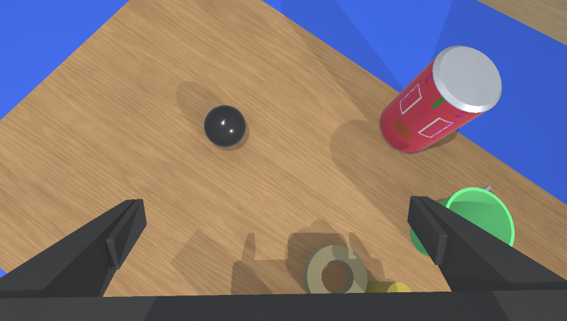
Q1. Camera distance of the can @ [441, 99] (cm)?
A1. 32.2 centimeters

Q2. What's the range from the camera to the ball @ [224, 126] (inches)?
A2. 14.2 inches

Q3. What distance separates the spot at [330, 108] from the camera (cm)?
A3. 43.2 centimeters

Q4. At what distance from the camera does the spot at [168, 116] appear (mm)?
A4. 397 millimeters

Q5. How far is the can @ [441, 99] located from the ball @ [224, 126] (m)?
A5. 0.198 meters

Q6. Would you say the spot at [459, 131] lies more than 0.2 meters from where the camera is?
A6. yes

